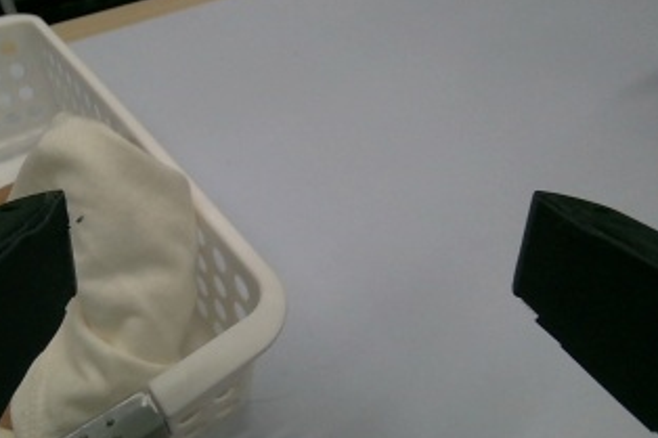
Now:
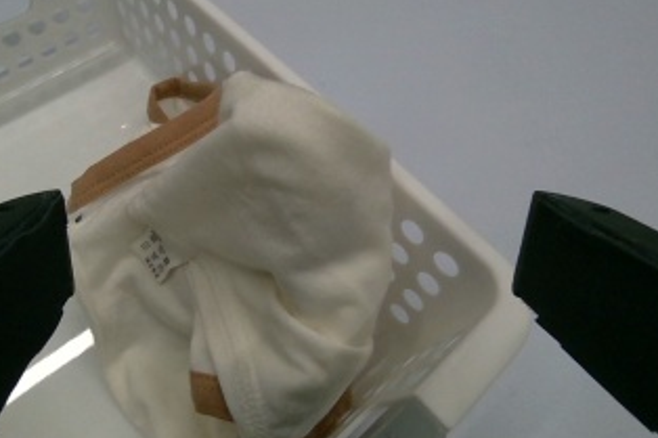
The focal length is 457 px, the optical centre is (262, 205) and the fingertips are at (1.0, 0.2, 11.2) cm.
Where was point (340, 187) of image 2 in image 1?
[119, 199]
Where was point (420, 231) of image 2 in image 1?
[223, 259]
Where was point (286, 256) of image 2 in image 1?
[77, 263]
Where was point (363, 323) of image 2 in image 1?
[150, 335]
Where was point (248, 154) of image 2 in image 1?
[52, 173]
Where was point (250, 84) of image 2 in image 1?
[62, 119]
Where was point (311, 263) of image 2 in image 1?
[98, 271]
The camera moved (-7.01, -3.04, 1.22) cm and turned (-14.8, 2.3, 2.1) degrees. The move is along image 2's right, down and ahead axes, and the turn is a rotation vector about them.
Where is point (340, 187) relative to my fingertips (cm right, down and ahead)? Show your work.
In image 1: (119, 199)
Lens distortion: small
With the camera's turn undone = (119, 199) rotated by (14.8, -2.3, -2.1) degrees = (90, 83)
Parallax in x = 90 - 340 = -250 px
Pixels from centre = 90 - 262 = -172 px
Depth = (focal length · move right - pixels from centre · move ahead) / parallax = (457 · (-7.01) - (-172) · 1.22) / (-250) = (-3203.57 - (-209.84)) / (-250) = -2993.73 / (-250) = 12.0 cm
Right of the camera = (x - centre x) · depth / focal length = (340 - 262) · 12.0 / 457 = 2.0 cm
Down from the camera = (y - centre y) · depth / focal length = (187 - 205) · 12.0 / 457 = -0.5 cm
Offset = (right, down, depth) - fingertips = (2.0, -0.5, 12.0) - (1.0, 0.2, 11.2) = (1.0, -0.7, 0.8) cm
Would closing now pinch that exact spot? maybe
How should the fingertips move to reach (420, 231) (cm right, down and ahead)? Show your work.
In image 1: (223, 259)
Lens distortion: small
With the camera's turn undone = (223, 259) rotated by (14.8, -2.3, -2.1) degrees = (204, 142)
Parallax in x = 204 - 420 = -216 px
Pixels from centre = 204 - 262 = -58 px
Depth = (focal length · move right - pixels from centre · move ahead) / parallax = (457 · (-7.01) - (-58) · 1.22) / (-216) = (-3203.57 - (-70.76)) / (-216) = -3132.81 / (-216) = 14.5 cm
Right of the camera = (x - centre x) · depth / focal length = (420 - 262) · 14.5 / 457 = 5.0 cm
Down from the camera = (y - centre y) · depth / focal length = (231 - 205) · 14.5 / 457 = 0.8 cm
Offset = (right, down, depth) - fingertips = (5.0, 0.8, 14.5) - (1.0, 0.2, 11.2) = (4.0, 0.6, 3.3) cm
Would closing now pinch that exact spot? no
